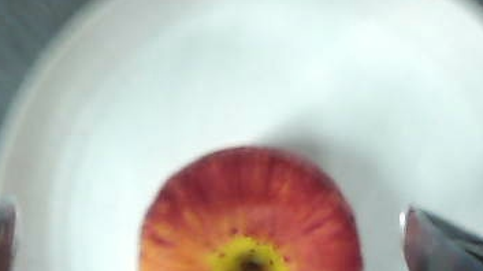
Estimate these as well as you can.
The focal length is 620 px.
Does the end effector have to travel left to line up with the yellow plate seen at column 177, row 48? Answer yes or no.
Yes.
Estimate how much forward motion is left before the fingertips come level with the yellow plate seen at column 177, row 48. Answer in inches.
Roughly 4.5 in.
